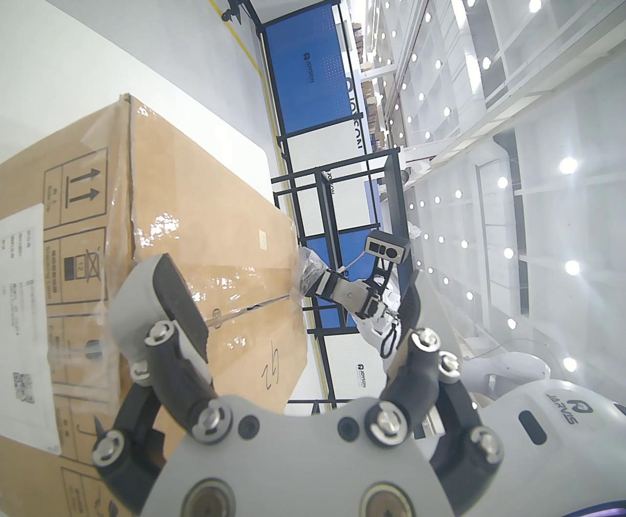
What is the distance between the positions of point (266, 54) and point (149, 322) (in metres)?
4.029

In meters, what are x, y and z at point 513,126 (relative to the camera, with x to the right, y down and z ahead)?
(3.365, -2.133, 3.408)

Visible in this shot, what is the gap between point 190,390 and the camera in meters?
0.069

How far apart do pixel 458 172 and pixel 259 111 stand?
12.693ft

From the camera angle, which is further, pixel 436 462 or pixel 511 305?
pixel 511 305

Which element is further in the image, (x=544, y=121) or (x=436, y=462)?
(x=544, y=121)

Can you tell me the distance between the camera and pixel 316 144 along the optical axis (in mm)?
3078

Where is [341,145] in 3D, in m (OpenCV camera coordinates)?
(0.544, -1.523, 3.009)

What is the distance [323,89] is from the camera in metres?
2.900

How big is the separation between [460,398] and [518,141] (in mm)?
5133

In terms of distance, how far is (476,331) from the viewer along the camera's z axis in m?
4.303

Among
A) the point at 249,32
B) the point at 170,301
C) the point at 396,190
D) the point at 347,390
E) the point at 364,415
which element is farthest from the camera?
the point at 347,390

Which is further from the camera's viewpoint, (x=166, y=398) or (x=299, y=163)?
(x=299, y=163)

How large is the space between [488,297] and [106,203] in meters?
5.395

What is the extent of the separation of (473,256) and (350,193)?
9.907 ft

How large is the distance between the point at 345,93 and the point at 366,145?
2.258 feet

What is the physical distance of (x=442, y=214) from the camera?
16.011ft

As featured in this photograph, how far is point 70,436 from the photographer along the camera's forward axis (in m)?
0.104

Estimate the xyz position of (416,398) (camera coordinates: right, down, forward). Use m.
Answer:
(0.034, 0.039, 0.066)

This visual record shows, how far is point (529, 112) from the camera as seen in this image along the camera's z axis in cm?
315.6

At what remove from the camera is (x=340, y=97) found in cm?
287.5

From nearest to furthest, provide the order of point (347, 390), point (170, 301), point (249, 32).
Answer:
point (170, 301) < point (249, 32) < point (347, 390)

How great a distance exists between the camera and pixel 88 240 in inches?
4.01
